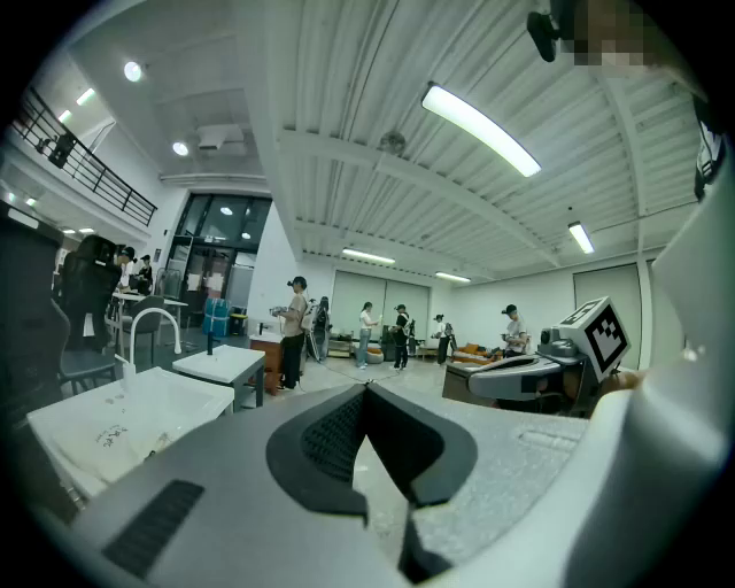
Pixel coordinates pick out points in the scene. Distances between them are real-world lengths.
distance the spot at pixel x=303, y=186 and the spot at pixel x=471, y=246 Roughly 3231 millimetres.
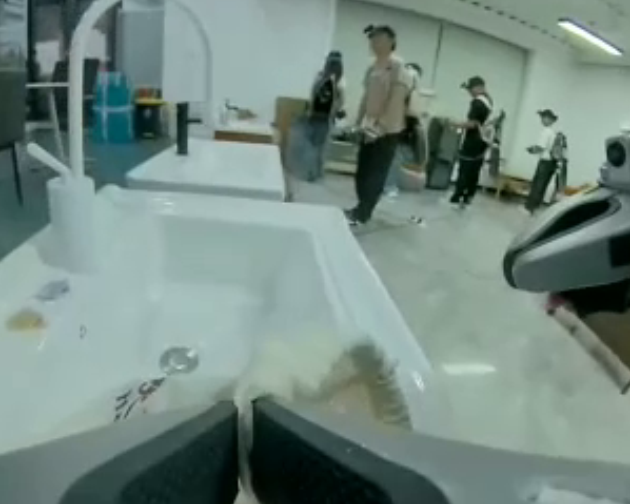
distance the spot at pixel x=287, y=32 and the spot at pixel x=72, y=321 Roughly 4574 millimetres.
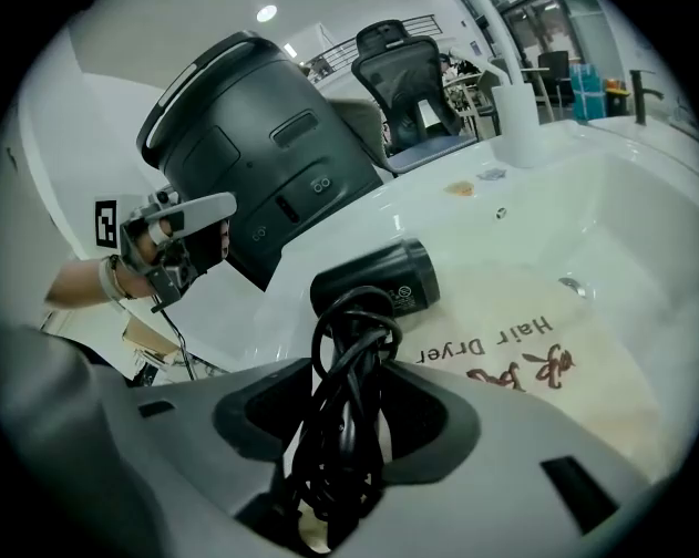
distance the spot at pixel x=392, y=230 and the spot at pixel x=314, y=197 Roughly 307 millimetres.
